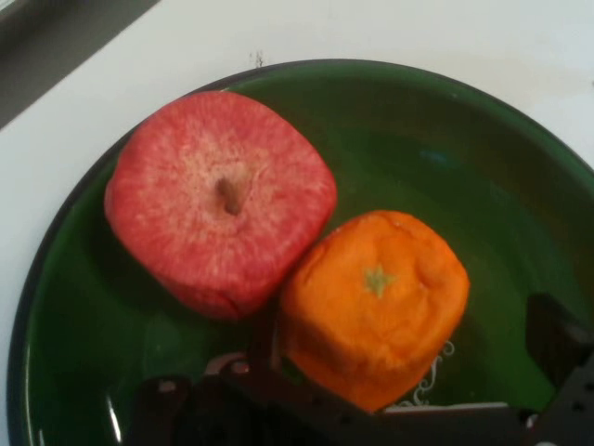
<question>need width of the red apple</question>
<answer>The real width of the red apple is roughly 2.5 in.</answer>
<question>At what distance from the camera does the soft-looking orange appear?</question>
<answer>Looking through the camera, the soft-looking orange is about 6.6 in away.</answer>
